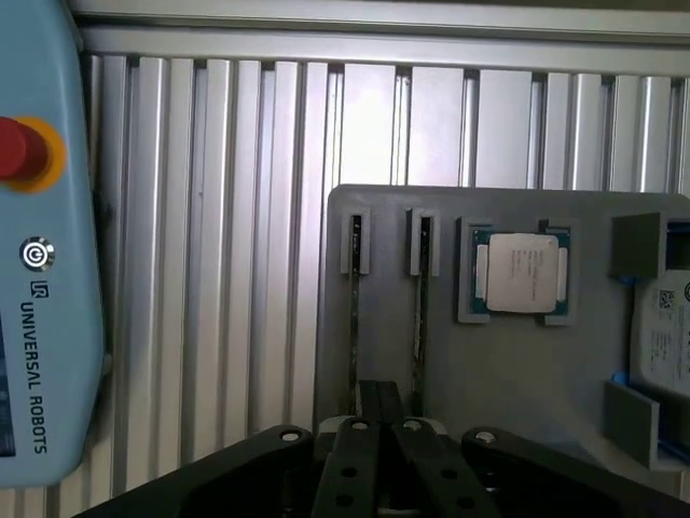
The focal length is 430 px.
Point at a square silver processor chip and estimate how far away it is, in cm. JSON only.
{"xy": [523, 259], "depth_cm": 22.7}
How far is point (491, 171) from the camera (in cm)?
24.8
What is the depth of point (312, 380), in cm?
25.2
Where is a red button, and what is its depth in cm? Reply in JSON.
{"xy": [25, 155], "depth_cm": 19.3}
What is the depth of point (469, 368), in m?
0.241
